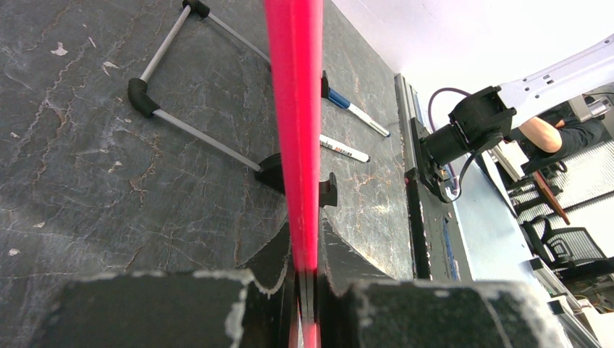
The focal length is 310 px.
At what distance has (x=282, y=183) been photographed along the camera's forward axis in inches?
9.63

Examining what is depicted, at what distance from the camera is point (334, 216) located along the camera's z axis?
28.9 cm

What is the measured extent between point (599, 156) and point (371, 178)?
4232mm

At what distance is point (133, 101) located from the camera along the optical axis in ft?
0.618

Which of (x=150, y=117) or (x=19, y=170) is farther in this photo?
(x=150, y=117)

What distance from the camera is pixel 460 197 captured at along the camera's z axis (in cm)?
63.6

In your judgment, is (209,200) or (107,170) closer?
(107,170)

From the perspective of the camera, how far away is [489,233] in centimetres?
66.2

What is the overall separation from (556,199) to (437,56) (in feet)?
11.701

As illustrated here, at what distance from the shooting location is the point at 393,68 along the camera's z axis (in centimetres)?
80.2

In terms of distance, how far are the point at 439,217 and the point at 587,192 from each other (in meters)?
3.981

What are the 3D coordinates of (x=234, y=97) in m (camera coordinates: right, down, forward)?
(-0.066, -0.066, 0.267)

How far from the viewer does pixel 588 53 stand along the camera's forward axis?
1.495ft

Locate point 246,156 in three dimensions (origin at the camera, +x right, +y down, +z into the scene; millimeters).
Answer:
(-51, -15, 243)

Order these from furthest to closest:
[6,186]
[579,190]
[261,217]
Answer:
1. [579,190]
2. [261,217]
3. [6,186]

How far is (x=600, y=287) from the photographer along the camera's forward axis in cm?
225.7

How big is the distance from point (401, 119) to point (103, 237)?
56.5 cm

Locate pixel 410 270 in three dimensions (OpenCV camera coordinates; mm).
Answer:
(107, 104, 342)

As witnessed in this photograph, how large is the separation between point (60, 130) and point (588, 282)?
316.0 cm

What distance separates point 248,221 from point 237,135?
7.2 cm

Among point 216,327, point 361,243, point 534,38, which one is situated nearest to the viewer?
point 216,327

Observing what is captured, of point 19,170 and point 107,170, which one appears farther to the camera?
point 107,170

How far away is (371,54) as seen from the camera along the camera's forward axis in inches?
27.36
